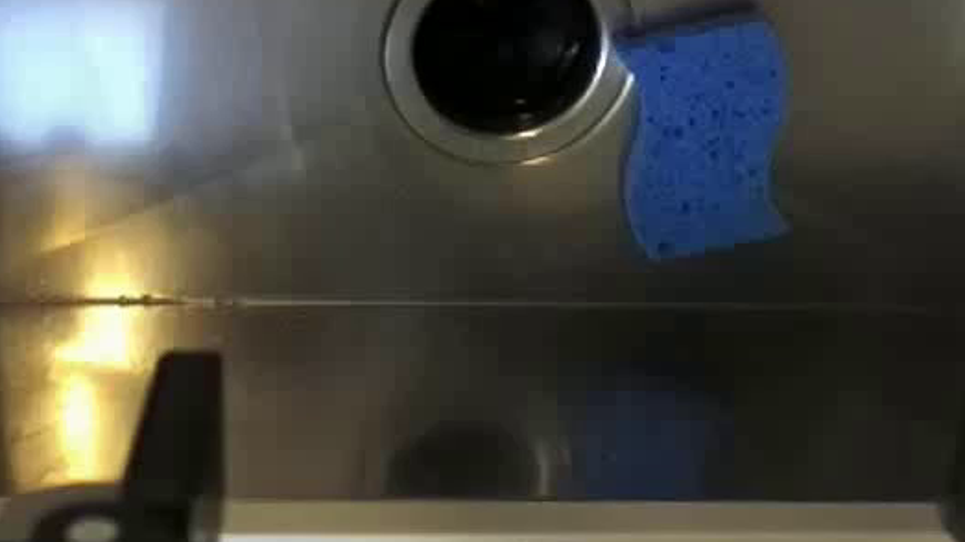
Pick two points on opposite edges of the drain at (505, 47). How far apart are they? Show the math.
True span ≈ 10.0 cm
Opposite edges: (386, 44), (608, 50)
Span in pixels = sqrt((608 - 386)^2 + (50 - 44)^2) = 222 px
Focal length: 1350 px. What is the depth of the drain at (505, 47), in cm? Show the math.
Distance from the camera = focal length * true span / span in pixels = 1350 * 10.0 / 222 = 60.8 cm
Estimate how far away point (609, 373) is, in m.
0.65
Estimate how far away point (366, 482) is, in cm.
58.1
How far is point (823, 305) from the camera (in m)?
0.69
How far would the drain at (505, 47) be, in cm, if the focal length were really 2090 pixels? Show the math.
Distance from the camera = focal length * true span / span in pixels = 2090 * 10.0 / 222 = 94.1 cm
